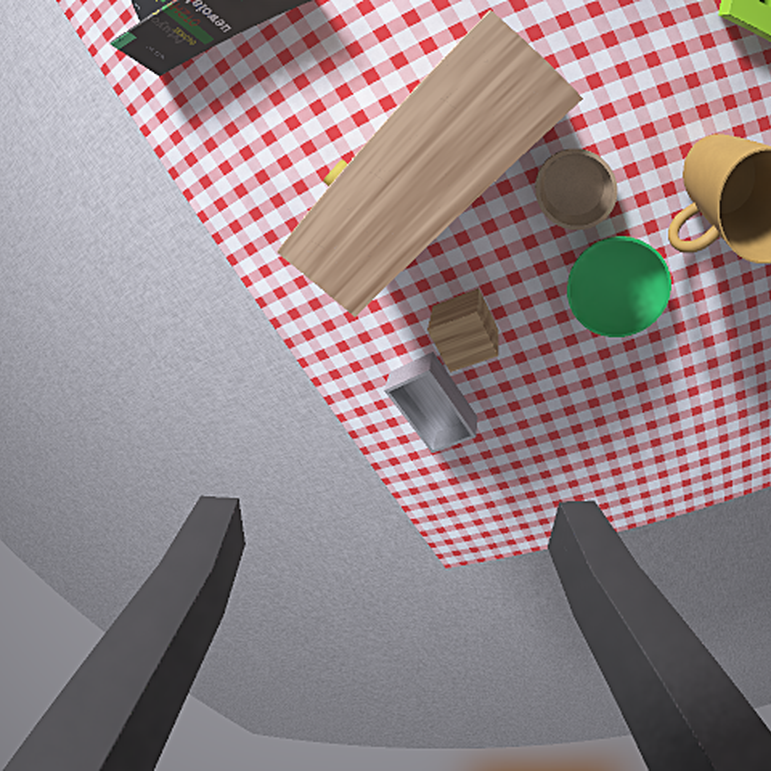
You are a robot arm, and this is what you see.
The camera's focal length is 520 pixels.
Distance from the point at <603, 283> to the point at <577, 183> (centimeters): 10.4 centimeters
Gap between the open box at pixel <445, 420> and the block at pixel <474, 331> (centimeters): 2.4 centimeters
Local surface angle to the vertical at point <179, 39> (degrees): 37°
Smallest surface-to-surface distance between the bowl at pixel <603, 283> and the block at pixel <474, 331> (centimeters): 8.0 centimeters
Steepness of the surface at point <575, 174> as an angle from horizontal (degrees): 0°
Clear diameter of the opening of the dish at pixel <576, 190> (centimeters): 6.7 centimeters
